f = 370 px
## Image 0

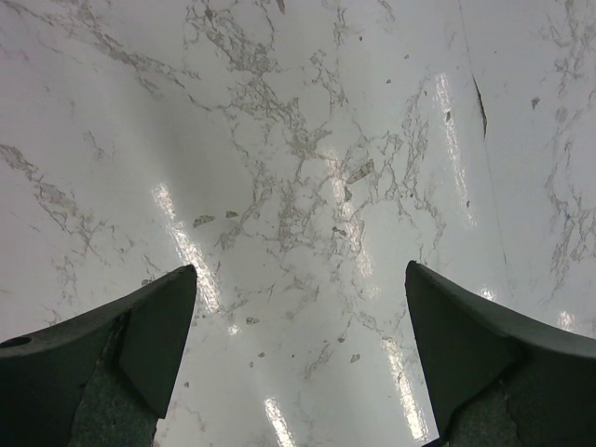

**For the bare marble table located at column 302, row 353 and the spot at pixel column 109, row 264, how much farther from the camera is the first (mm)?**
The bare marble table located at column 302, row 353 is 56 millimeters farther back.

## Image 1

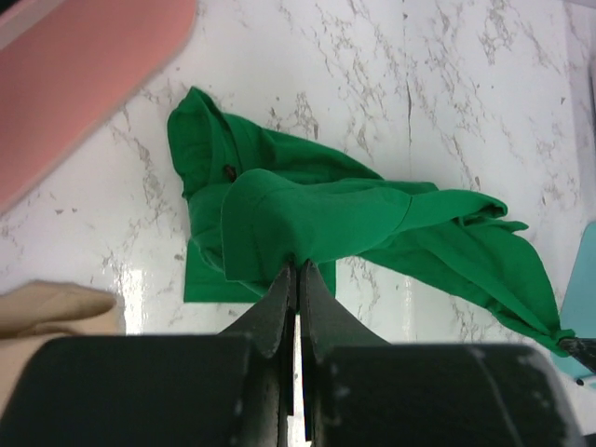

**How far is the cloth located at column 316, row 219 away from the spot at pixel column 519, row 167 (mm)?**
I'd say 490 millimeters.

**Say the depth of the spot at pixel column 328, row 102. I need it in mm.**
Close to 462 millimeters.

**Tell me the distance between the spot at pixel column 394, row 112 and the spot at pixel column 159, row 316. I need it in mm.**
Looks like 386 millimeters.

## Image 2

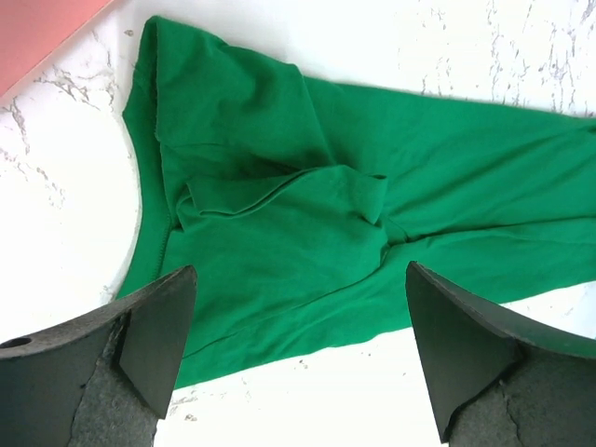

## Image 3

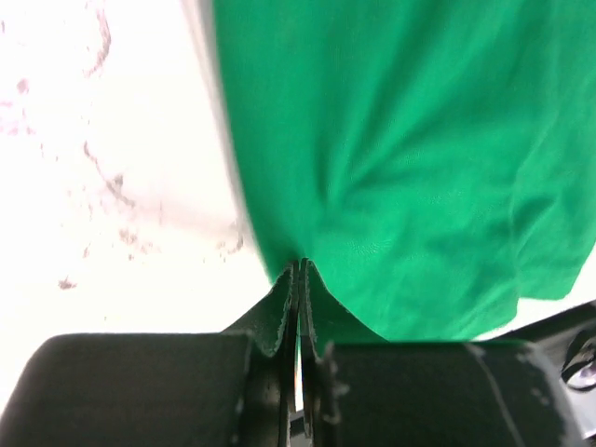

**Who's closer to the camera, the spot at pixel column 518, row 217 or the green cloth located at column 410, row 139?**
The green cloth located at column 410, row 139 is nearer.

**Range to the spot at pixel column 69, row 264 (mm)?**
About 125 millimeters from the camera.

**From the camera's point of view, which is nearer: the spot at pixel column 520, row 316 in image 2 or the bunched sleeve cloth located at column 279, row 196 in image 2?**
The spot at pixel column 520, row 316 in image 2, it seems.

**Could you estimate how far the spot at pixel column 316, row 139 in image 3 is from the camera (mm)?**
The depth is 128 millimeters.

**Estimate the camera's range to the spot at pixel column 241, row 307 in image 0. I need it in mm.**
Its depth is about 291 millimeters.

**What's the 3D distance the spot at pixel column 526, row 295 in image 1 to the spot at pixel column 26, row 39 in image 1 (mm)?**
Roughly 631 millimeters in a straight line.

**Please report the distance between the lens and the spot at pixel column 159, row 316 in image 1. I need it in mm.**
Around 384 millimeters.

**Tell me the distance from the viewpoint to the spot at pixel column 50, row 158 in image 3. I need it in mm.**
It's 102 millimeters away.

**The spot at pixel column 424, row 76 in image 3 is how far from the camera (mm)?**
Somewhere near 124 millimeters.

